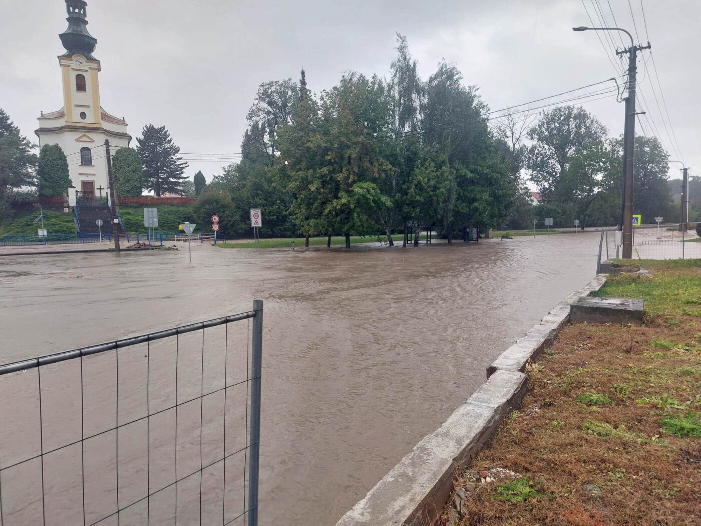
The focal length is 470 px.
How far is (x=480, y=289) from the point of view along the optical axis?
47.3ft

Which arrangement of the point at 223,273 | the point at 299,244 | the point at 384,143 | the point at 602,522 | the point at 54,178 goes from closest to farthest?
the point at 602,522 → the point at 223,273 → the point at 384,143 → the point at 299,244 → the point at 54,178

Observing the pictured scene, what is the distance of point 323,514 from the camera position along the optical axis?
3504 mm

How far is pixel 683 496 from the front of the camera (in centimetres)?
268

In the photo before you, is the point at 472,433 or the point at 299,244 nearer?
the point at 472,433

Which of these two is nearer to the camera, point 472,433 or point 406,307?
point 472,433

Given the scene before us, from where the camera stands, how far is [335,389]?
234 inches

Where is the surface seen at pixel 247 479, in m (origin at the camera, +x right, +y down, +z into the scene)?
(-0.90, 1.89, 4.12)

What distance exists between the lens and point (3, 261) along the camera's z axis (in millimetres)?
28781

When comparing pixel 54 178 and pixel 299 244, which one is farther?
pixel 54 178

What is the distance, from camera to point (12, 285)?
1664 cm

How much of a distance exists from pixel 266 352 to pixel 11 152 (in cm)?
5666

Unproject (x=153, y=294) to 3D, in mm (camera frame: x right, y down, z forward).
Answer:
(-5881, 949, 14062)

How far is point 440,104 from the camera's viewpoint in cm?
3819

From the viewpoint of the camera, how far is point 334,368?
22.4 ft

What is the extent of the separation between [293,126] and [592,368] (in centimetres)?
3264

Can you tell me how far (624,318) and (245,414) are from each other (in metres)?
5.76

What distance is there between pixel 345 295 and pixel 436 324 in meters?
4.46

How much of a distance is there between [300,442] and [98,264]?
2405 cm

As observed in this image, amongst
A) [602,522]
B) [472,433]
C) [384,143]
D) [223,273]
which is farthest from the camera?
[384,143]

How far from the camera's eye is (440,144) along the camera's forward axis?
38.5 m

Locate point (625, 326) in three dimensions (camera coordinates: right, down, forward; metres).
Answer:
(4.07, 0.95, 6.98)

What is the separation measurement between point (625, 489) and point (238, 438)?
10.9 ft
